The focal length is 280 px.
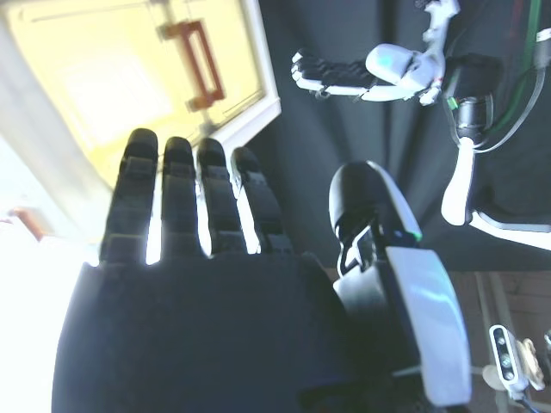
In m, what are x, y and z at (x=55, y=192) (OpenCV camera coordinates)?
(-0.114, -0.015, 0.136)

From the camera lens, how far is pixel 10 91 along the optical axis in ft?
0.367

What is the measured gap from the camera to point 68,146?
5.30 inches

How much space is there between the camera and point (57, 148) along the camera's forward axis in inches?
5.17

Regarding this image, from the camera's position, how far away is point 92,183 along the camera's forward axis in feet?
0.484

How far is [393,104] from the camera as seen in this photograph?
66.3cm

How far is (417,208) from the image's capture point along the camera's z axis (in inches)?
32.03

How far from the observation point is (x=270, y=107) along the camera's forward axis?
1.024ft

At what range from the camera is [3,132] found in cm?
11.5

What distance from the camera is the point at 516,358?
31.1cm
